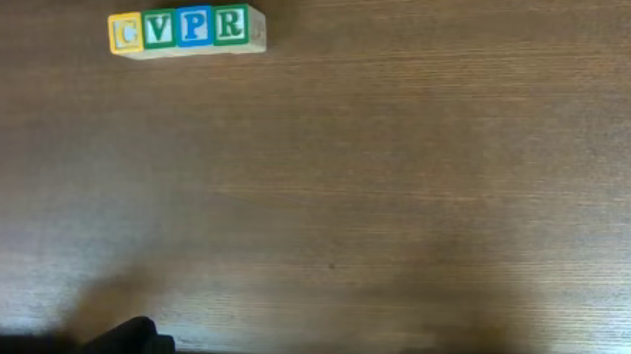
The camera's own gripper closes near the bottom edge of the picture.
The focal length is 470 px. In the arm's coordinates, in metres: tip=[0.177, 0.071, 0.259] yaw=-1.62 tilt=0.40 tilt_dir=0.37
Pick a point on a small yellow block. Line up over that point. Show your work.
Small yellow block: pixel (125, 26)
Spot straight below the gripper: (447, 199)
Gap right in the picture ~ -0.254 m
Gap up in the picture ~ 0.134 m
Picture right, in the arm's axes = (cos(yaw), sin(yaw)) = (cos(-1.62), sin(-1.62)) = (-0.049, -0.999)
Picture up, in the arm's axes = (-sin(yaw), cos(yaw)) = (0.999, -0.049)
Move = gap right * picture right + gap up * picture up = -0.254 * (-0.049, -0.999) + 0.134 * (0.999, -0.049) = (0.146, 0.247) m
Target = tip + move = (0.177, 0.071) + (0.146, 0.247) = (0.323, 0.318) m
Length of the move = sqrt(0.146**2 + 0.247**2) = 0.287 m
Already lined up (within 0.02 m)? 0.287 >= 0.02, so no
